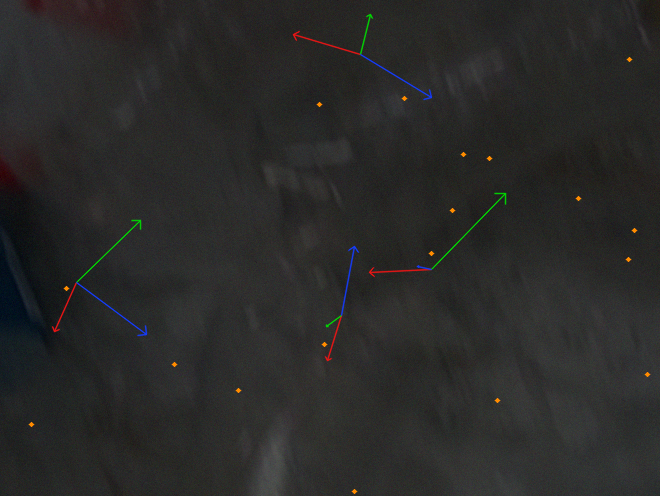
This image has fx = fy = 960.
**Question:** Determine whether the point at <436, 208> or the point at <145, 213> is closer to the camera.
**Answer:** The point at <436, 208>.

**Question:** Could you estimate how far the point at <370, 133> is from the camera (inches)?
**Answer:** 9.9 in.

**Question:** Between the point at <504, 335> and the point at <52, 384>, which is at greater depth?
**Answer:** The point at <52, 384>.

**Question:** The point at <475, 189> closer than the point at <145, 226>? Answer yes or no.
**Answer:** Yes.

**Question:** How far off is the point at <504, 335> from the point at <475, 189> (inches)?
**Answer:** 1.6 in.

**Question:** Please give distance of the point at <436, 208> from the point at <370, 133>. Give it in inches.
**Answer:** 1.2 in.

